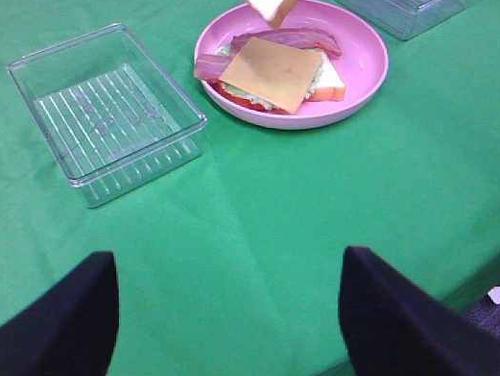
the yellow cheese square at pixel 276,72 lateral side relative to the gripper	Right
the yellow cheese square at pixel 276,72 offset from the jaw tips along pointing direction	0.394 m
